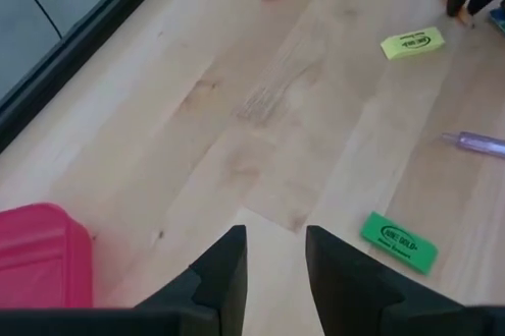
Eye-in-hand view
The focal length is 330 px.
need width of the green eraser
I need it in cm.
2.0
